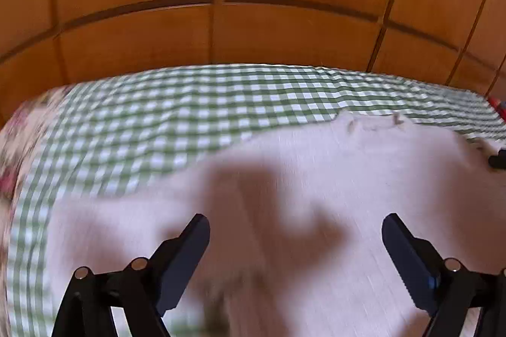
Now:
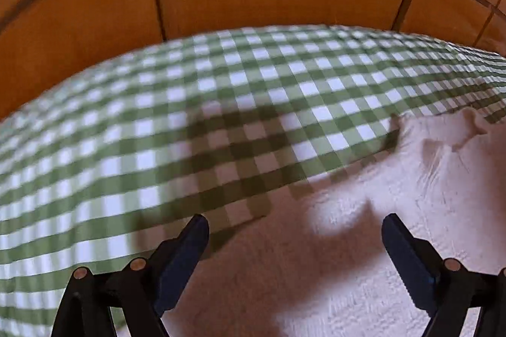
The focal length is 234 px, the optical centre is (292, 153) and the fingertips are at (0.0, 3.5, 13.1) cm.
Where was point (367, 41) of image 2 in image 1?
[336, 76]
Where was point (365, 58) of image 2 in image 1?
[330, 84]
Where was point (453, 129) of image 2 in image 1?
[380, 122]
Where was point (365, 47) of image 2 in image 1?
[333, 78]
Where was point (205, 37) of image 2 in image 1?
[239, 65]
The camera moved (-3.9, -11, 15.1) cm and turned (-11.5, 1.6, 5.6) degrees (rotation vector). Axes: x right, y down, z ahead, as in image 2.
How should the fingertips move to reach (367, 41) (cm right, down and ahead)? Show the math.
Match in image 1: (336, 76)
Lens distortion: too large to triangulate
Depth by eye: about 26.0 cm
Right of the camera: about 9.5 cm
Down from the camera: about -14.2 cm
Offset = (right, down, depth) - fingertips = (9.5, -14.2, 26.0) - (0.0, 3.5, 13.1) = (9.5, -17.7, 12.9) cm
Between the fingers? no
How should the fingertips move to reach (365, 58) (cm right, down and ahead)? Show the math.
Match in image 1: (330, 84)
Lens distortion: too large to triangulate
Depth by eye: about 23.9 cm
Right of the camera: about 8.2 cm
Down from the camera: about -10.8 cm
Offset = (right, down, depth) - fingertips = (8.2, -10.8, 23.9) - (0.0, 3.5, 13.1) = (8.2, -14.3, 10.8) cm
Between the fingers? no
